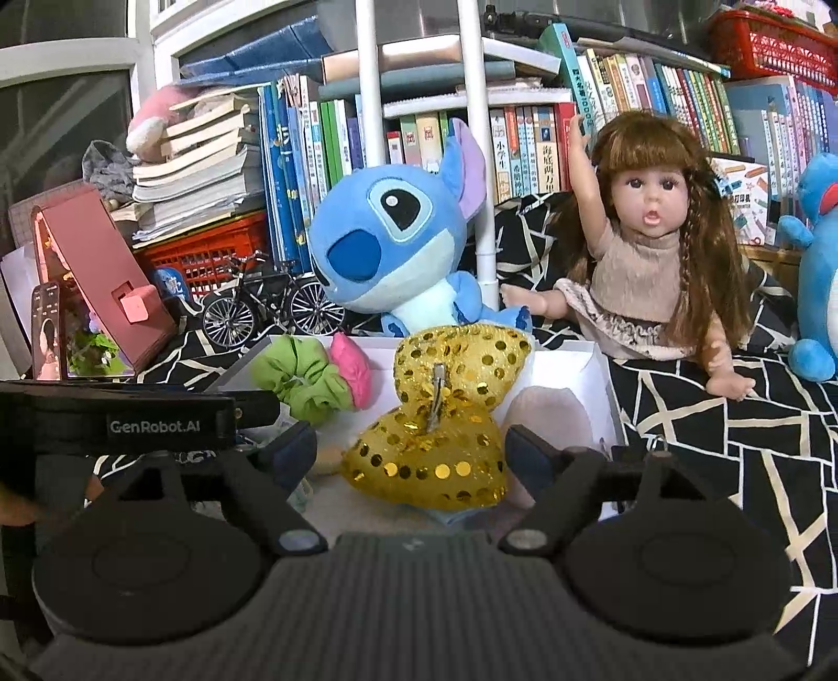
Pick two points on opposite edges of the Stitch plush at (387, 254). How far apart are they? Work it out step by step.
Actual size ≈ 13.0 cm
Opposite edges: (318, 275), (467, 232)
Apparent size = √((467 − 318)² + (275 − 232)²) = 155 px
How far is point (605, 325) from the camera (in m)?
0.324
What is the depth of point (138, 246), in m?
0.424
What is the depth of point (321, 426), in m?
0.278
